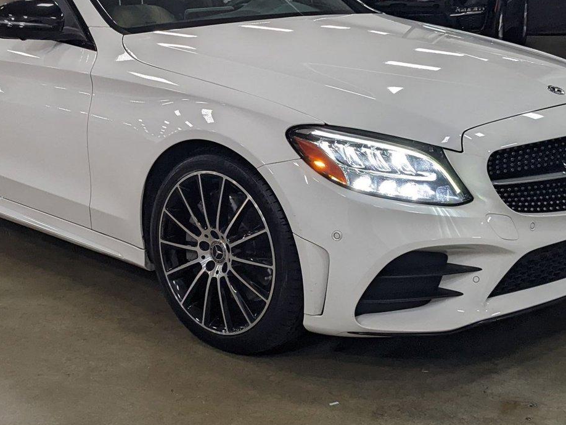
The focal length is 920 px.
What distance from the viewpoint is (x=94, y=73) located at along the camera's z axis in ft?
10.3

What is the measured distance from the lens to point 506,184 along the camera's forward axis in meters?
2.67

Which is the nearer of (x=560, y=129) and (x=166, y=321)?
(x=560, y=129)

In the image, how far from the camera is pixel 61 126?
3.26 m

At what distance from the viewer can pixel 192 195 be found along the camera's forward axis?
292 centimetres

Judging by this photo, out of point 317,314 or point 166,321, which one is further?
point 166,321

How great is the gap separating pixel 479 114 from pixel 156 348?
50.6 inches

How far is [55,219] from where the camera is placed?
344 cm

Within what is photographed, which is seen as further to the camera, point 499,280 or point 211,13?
point 211,13

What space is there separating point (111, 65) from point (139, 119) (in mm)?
258

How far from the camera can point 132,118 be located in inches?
119

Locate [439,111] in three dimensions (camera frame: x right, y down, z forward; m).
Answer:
(0.45, -0.29, 2.68)

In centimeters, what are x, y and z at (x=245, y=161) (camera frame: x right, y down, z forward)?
(-11, -15, 276)

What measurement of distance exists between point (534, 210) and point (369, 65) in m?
0.68

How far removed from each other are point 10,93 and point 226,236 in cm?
117

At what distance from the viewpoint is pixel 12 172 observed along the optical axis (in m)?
3.55

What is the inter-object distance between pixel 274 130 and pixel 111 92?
0.72 m

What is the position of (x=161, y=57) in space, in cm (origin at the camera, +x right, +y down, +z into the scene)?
(-40, -51, 304)

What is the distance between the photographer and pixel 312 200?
102 inches

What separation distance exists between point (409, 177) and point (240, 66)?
2.20ft

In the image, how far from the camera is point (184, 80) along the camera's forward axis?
2.91 m
